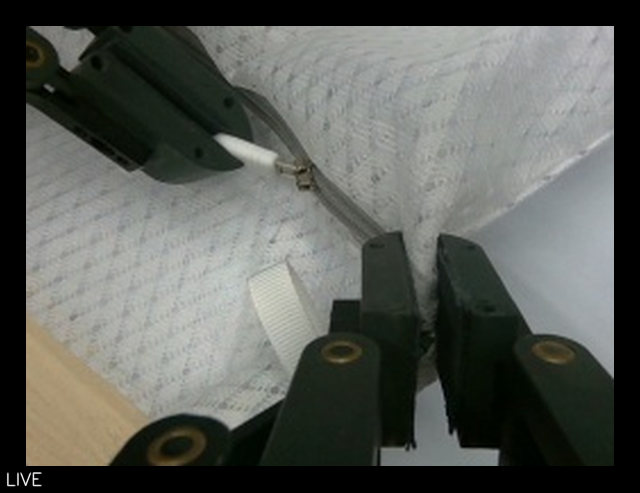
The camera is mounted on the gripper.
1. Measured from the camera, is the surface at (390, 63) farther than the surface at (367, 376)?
Yes
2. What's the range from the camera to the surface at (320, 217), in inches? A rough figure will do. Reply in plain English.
Seen from the camera, the surface at (320, 217) lies at a depth of 6 inches.
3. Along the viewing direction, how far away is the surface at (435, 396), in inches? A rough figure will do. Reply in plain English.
The distance between the camera and the surface at (435, 396) comes out to 5 inches.
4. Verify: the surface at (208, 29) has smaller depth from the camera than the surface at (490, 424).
No
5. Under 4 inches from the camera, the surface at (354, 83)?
No
